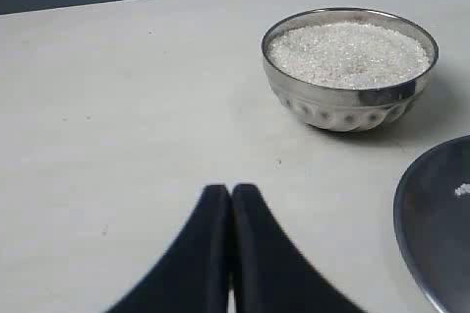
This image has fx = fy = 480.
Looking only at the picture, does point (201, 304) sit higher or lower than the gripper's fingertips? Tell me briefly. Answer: In the picture, point (201, 304) appears lower than the gripper's fingertips.
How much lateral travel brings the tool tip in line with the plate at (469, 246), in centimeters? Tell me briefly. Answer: Should be 15.0 centimeters right.
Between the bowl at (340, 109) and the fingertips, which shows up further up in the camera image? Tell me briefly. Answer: In the camera image, the bowl at (340, 109) appears further up.
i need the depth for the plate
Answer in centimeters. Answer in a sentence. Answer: It's 30.4 centimeters away.
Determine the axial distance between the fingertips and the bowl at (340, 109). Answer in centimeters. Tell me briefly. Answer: Close to 22.1 centimeters.
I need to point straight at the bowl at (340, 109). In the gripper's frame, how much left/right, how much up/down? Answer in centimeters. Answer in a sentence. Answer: Move the gripper 8.2 centimeters right and 6.2 centimeters down.
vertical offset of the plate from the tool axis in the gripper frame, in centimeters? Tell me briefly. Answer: 12.4 centimeters down relative to the gripper axis.
